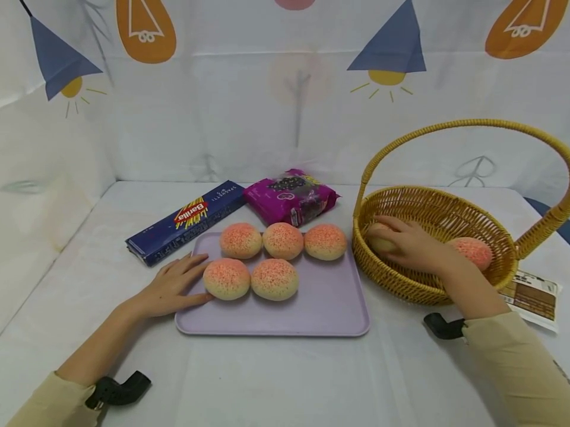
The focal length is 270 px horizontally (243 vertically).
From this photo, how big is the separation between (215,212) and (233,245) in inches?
5.09

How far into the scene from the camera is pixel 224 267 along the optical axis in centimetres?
41.3

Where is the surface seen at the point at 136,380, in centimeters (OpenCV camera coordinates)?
(-19.1, 23.9, 33.5)

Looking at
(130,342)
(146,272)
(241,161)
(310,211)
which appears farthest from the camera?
(241,161)

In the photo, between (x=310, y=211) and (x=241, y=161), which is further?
(x=241, y=161)

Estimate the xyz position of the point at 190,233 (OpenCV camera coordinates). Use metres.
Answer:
(-0.189, 0.045, 0.528)

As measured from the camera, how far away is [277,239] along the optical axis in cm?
46.8

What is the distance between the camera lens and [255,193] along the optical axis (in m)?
0.570

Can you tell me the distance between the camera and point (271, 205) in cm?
54.3

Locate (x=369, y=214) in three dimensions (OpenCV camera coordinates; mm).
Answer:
(173, 3, 574)

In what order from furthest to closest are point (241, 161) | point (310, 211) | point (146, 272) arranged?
point (241, 161)
point (310, 211)
point (146, 272)

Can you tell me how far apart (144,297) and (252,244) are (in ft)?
0.623

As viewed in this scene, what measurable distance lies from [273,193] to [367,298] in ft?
0.921

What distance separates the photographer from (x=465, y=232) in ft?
1.816

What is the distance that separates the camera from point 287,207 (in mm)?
537

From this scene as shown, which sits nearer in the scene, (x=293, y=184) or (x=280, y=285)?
(x=280, y=285)

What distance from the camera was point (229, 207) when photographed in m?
0.589

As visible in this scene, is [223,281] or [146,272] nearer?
[223,281]

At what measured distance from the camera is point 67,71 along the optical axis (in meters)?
0.449

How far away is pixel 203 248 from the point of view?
519mm

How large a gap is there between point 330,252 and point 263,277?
131mm

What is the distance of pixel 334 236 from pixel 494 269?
0.264 metres

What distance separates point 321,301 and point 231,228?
8.09 inches
